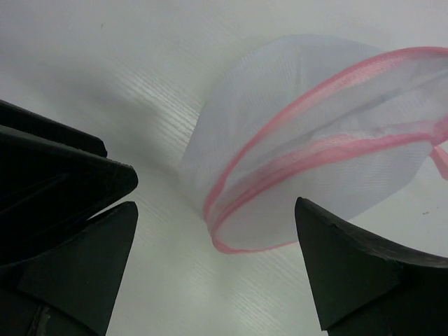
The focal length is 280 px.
Determine if the laundry bag at (329,120) is positioned left of the end effector. Return a boolean.
=> False
Along the viewing direction, how far away is the laundry bag at (329,120)? Tell me briefly.
=> The z-distance from the camera to the laundry bag at (329,120) is 265 mm.
